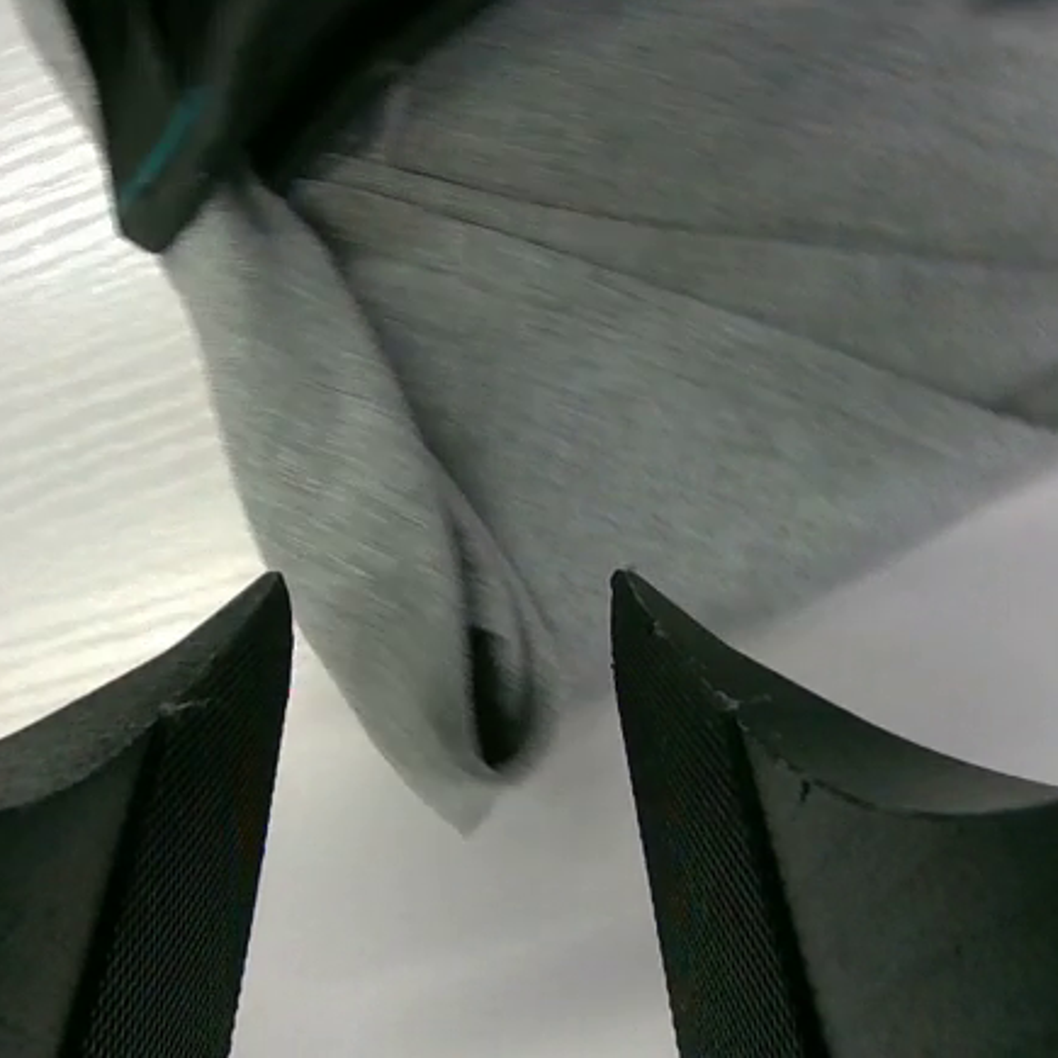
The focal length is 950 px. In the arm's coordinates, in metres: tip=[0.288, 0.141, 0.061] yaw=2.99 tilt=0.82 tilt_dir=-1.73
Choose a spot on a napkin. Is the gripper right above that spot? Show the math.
Napkin: pixel (487, 694)
Where the gripper would land: (445, 571)
Gap right in the picture ≈ 0.008 m
Gap up in the picture ≈ -0.026 m
Picture right, in the arm's axes = (cos(yaw), sin(yaw)) = (cos(2.99), sin(2.99)) = (-0.989, 0.151)
Picture up, in the arm's axes = (-sin(yaw), cos(yaw)) = (-0.151, -0.989)
Move = gap right * picture right + gap up * picture up = 0.008 * (-0.989, 0.151) + (-0.026) * (-0.151, -0.989) = (-0.004, 0.027) m
Goal = tip + move = (0.288, 0.141) + (-0.004, 0.027) = (0.284, 0.168) m
Length of the move = sqrt((-0.004)^2 + 0.027^2) = 0.027 m
Lined up (within 0.02 m)? 0.027 >= 0.02, so no
